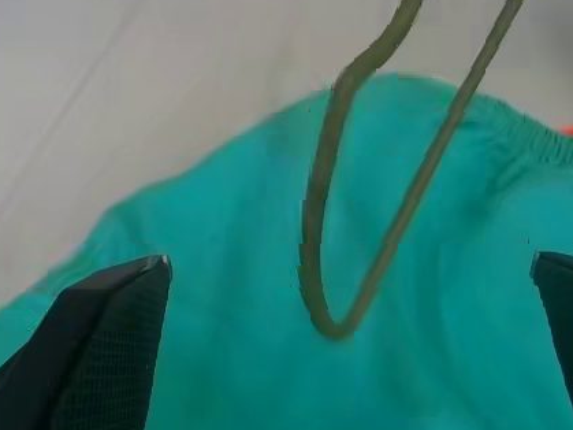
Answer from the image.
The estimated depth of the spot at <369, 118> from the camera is 19.7 centimetres.
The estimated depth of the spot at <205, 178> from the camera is 19.4 centimetres.
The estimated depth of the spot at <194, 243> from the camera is 18.5 centimetres.
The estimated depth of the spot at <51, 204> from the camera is 22.3 centimetres.
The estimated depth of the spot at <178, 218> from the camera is 19.0 centimetres.
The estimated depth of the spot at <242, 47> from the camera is 29.3 centimetres.
